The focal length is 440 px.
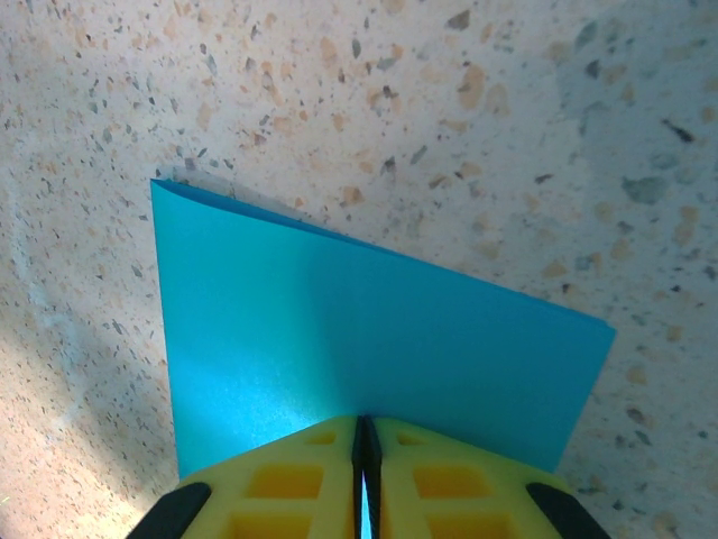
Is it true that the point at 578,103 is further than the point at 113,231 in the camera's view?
No

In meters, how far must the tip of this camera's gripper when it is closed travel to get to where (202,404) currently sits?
0.052

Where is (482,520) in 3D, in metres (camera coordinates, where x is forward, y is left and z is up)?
(0.056, -0.016, -0.032)

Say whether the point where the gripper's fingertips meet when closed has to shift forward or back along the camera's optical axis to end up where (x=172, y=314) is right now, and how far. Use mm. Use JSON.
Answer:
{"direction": "forward", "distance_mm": 20}

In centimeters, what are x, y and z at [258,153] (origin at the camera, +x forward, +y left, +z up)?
(8.4, 1.9, 2.3)

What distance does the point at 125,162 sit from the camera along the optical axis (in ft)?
0.345

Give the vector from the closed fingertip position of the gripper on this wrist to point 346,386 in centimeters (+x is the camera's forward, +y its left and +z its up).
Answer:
(-0.4, 0.4, 1.2)

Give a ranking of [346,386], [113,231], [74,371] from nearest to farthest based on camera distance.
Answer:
[346,386]
[113,231]
[74,371]

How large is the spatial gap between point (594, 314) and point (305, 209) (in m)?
0.051

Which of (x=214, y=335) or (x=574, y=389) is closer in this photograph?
(x=574, y=389)

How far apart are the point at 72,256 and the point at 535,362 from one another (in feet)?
0.440

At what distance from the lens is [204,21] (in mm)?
80

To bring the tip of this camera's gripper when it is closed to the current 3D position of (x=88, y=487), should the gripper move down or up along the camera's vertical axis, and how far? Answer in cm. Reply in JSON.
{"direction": "down", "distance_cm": 6.1}

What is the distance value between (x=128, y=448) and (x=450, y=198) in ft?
0.505

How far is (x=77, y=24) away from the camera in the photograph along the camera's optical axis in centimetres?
9.7

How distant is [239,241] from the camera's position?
9.1 cm

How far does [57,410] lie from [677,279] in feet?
0.713

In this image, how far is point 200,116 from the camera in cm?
8.8

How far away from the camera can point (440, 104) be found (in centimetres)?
6.4

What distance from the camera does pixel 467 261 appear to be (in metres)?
0.069

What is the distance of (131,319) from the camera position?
0.128 meters

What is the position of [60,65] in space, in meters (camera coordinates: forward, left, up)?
(0.106, 0.073, 0.051)

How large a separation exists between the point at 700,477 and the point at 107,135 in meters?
0.134

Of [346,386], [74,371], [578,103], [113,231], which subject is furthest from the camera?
[74,371]

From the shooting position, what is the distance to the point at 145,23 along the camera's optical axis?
0.286 feet

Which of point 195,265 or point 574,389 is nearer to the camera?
point 574,389
